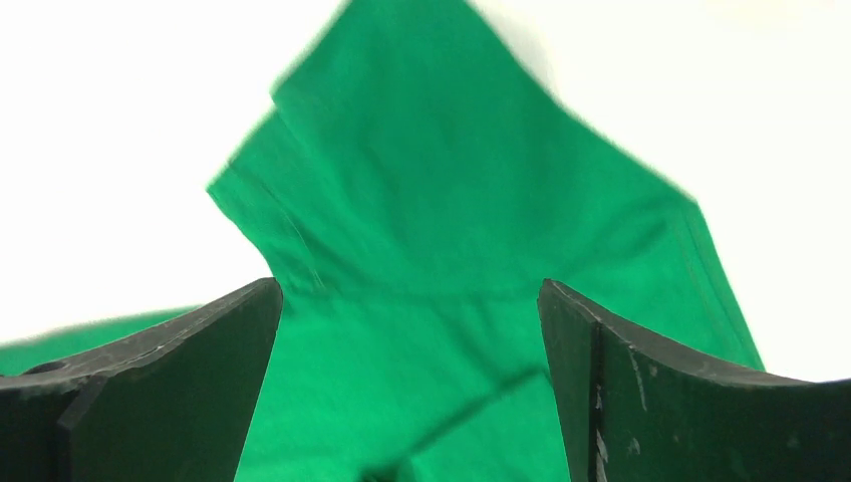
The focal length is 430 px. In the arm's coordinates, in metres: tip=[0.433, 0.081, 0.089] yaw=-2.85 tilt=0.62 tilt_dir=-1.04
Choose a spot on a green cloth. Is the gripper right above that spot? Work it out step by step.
Green cloth: pixel (420, 191)
Where the gripper would land: (435, 236)
Gap right in the picture ≈ -0.007 m
Gap up in the picture ≈ 0.022 m
Picture right, in the arm's axes = (cos(yaw), sin(yaw)) = (cos(-2.85), sin(-2.85)) = (-0.958, -0.287)
Picture up, in the arm's axes = (-sin(yaw), cos(yaw)) = (0.287, -0.958)
Move = gap right × picture right + gap up × picture up = -0.007 × (-0.958, -0.287) + 0.022 × (0.287, -0.958) = (0.013, -0.019) m
New position = tip + move = (0.433, 0.081) + (0.013, -0.019) = (0.446, 0.062) m
Length of the move = √(0.013² + (-0.019)²) = 0.023 m
Lined up (within 0.02 m)? 0.023 ≥ 0.02, so no
